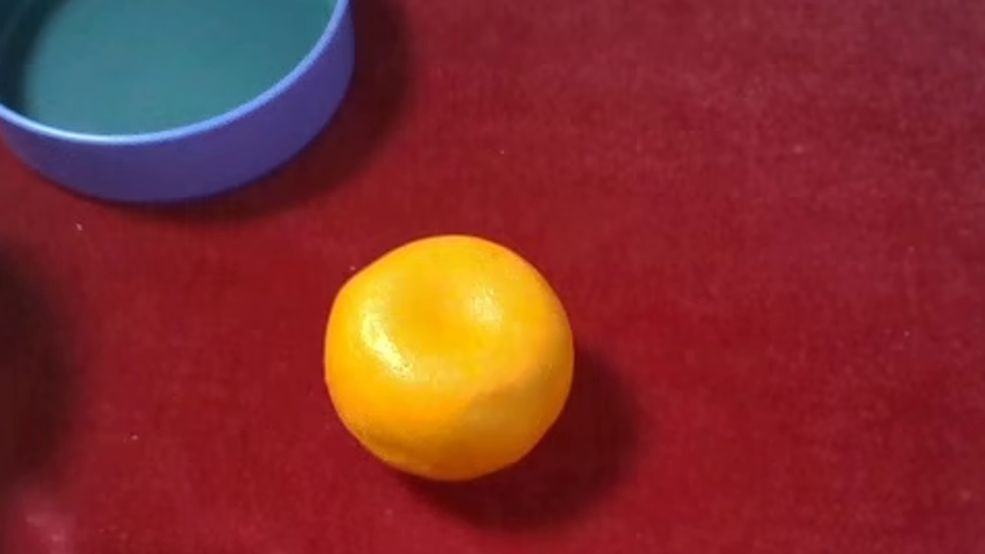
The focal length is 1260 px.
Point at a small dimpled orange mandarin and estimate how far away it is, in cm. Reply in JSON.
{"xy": [446, 337], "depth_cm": 35.2}
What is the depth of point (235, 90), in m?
0.466
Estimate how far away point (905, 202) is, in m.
0.442
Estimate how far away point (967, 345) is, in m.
0.415
